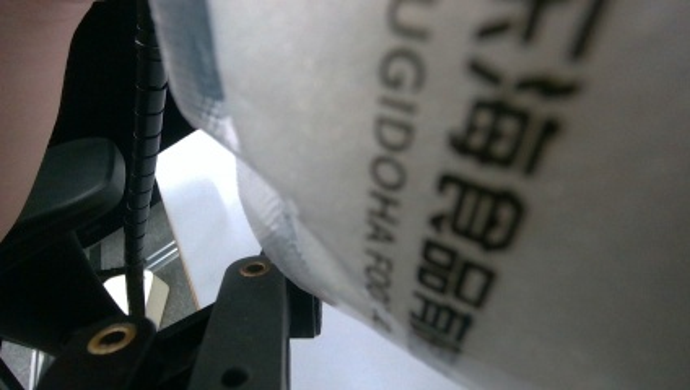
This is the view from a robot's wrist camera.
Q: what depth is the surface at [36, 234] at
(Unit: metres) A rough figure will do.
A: 0.21 m
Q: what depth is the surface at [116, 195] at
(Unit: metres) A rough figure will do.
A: 0.24 m
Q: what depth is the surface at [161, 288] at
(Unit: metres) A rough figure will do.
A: 1.09 m
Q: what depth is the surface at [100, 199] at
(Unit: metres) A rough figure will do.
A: 0.23 m
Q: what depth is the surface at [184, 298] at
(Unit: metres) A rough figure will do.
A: 1.12 m
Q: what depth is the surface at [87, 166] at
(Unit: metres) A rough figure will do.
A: 0.24 m
